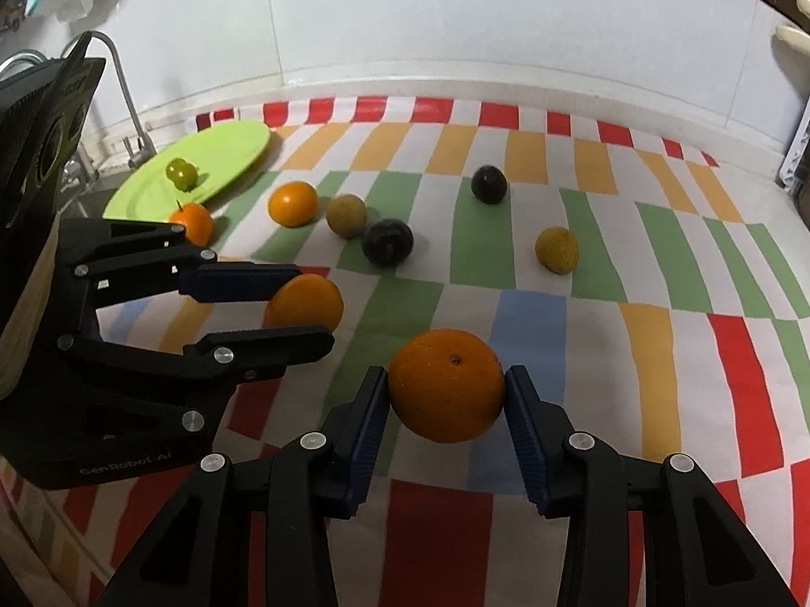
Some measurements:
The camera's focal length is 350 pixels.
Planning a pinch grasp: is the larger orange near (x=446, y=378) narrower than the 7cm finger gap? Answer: yes
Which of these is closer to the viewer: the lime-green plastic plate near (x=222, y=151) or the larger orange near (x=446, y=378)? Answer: larger orange
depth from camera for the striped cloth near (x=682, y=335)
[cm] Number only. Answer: 17
